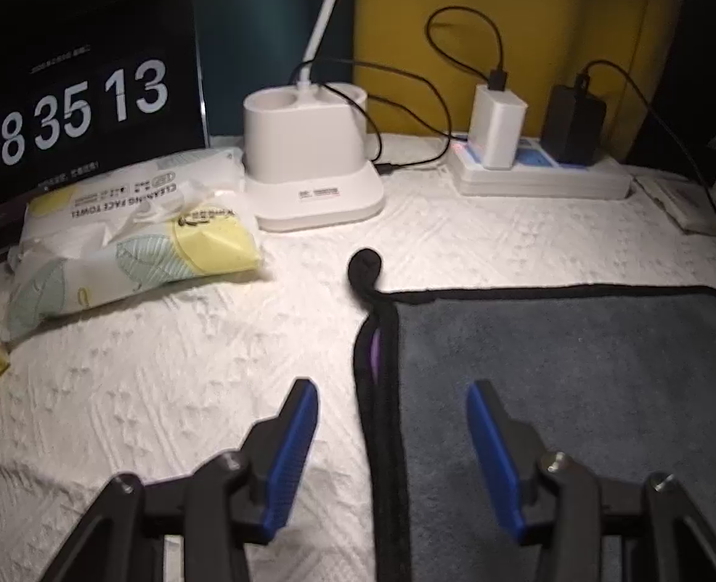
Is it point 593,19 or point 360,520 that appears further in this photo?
point 593,19

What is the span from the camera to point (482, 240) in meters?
0.249

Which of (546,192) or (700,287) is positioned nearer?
(700,287)

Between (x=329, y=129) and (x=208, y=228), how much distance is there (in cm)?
11.7

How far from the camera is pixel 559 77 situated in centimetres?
27.4

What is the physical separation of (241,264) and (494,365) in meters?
0.145

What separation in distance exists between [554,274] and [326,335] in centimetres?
15.5

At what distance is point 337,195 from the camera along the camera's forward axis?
26.5cm

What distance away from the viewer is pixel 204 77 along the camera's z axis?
0.858 ft

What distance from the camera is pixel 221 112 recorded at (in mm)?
282

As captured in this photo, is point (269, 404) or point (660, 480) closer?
point (660, 480)

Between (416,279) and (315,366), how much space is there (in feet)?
0.270

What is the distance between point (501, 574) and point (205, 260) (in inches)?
8.02

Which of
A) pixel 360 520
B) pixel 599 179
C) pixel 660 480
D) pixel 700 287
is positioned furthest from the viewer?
pixel 599 179

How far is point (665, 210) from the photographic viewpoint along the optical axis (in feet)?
0.951

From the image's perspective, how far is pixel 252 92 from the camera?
0.280 meters

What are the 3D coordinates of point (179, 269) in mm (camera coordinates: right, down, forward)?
(-101, -12, 196)

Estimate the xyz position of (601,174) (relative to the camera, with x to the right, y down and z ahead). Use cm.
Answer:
(22.5, -11.0, 28.8)

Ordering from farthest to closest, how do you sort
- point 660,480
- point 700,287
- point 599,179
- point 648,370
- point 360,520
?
point 599,179 → point 700,287 → point 648,370 → point 360,520 → point 660,480

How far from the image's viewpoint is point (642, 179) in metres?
0.319

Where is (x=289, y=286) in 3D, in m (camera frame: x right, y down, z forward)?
(-0.039, -0.002, 0.215)

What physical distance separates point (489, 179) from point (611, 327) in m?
0.154

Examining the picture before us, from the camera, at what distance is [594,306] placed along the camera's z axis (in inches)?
7.71
